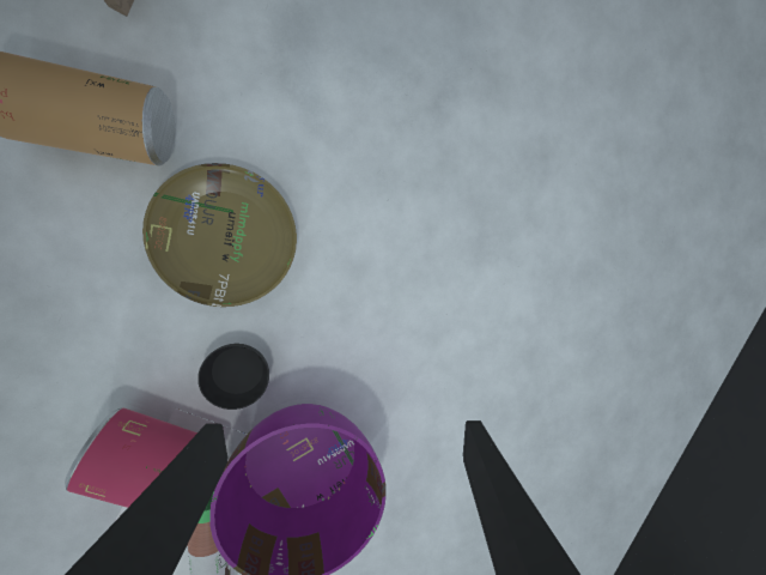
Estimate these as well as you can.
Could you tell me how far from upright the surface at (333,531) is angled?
about 11 deg
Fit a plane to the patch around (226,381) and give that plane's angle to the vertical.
about 90 deg
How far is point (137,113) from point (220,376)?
about 25.7cm
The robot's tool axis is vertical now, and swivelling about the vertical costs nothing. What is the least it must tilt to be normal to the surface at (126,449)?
about 41 deg
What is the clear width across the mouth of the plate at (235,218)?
about 13.9cm
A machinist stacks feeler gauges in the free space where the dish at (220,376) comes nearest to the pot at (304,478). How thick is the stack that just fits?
about 2.0cm
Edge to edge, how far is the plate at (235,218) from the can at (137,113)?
about 1.2cm
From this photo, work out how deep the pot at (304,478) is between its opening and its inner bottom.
about 7.8cm
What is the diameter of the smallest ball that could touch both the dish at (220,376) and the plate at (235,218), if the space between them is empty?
about 3.8cm
